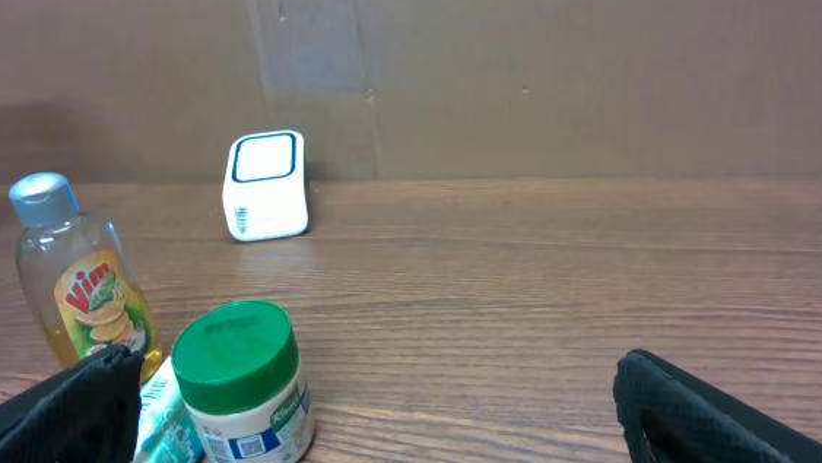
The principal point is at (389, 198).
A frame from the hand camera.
Question: Where is the green-lidded white plastic jar located with respect to the camera? Answer as x, y, z in centimeters, with axes x forward, y left, z up.
Answer: (25.1, 8.1, -8.3)

Question: From the gripper's fingertips, what is the position of the bottle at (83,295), in centimeters? Axes: x forward, y left, z up.
Answer: (21.0, 19.8, -2.8)

